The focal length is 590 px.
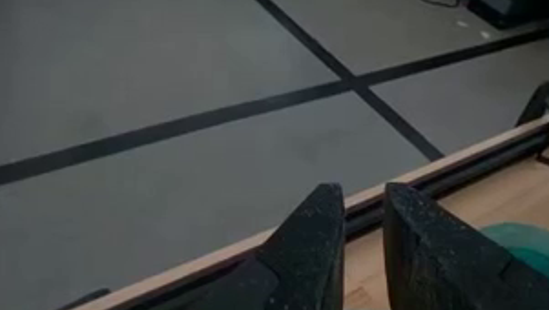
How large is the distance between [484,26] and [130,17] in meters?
1.627

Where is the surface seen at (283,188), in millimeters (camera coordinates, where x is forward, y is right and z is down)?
(1714, 29, 95)

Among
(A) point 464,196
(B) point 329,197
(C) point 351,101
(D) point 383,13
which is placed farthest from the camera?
(D) point 383,13

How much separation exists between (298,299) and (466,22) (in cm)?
289.9

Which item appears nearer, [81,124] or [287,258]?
[287,258]

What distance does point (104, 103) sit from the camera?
6.146 feet

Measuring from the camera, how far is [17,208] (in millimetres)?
1512

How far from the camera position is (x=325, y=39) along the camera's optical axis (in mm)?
2401

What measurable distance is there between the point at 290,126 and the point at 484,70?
997mm

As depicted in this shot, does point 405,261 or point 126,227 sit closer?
point 405,261

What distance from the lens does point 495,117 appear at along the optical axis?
2.175m

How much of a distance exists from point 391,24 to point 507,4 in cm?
59.3

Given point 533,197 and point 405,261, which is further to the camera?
point 533,197

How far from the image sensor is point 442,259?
0.075 meters

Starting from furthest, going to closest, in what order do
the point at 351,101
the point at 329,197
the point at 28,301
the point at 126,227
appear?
the point at 351,101
the point at 126,227
the point at 28,301
the point at 329,197

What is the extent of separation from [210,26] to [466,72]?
3.474 ft

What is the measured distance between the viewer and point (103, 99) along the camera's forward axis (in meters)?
1.879

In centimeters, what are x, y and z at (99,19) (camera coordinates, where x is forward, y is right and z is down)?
(222.4, -64.9, -50.9)

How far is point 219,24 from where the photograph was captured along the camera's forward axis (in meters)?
2.352

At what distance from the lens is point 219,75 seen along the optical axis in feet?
6.857

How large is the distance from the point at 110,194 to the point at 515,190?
4.002 ft

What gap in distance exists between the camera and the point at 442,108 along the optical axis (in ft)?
7.084

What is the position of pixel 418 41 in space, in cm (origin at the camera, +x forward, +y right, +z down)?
(252.4, 63.2, -49.9)
